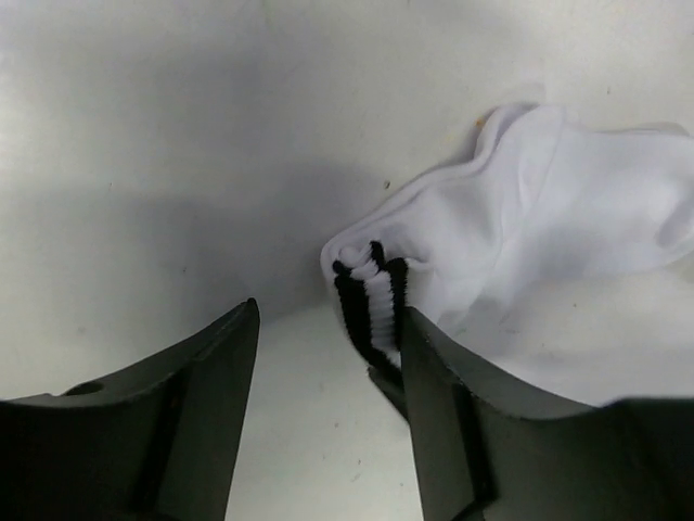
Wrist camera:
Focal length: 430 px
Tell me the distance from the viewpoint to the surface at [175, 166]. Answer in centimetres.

Roughly 11.9 centimetres.

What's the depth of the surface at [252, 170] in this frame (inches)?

Close to 5.1 inches.

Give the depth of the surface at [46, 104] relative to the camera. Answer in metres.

Around 0.100 metres.

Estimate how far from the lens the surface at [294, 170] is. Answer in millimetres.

Maybe 137 millimetres.

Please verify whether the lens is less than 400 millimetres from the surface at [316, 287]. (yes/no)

Yes

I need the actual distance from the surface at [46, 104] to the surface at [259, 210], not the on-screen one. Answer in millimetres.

It comes to 61 millimetres.

